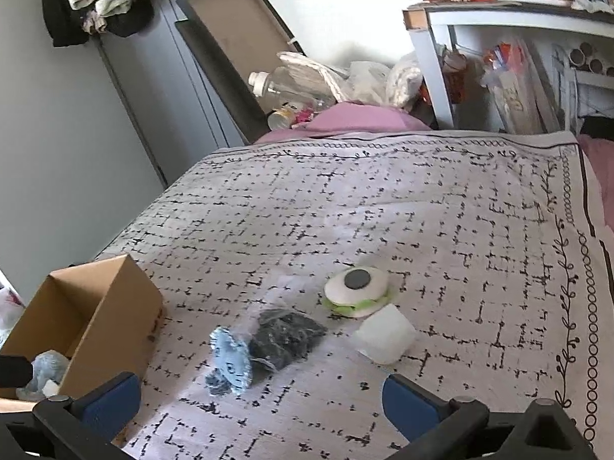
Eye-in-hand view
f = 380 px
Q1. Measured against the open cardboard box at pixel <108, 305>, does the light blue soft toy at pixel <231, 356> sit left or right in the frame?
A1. right

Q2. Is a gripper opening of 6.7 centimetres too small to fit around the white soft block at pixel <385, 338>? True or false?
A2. false

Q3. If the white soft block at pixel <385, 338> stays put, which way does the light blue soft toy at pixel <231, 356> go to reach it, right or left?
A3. right

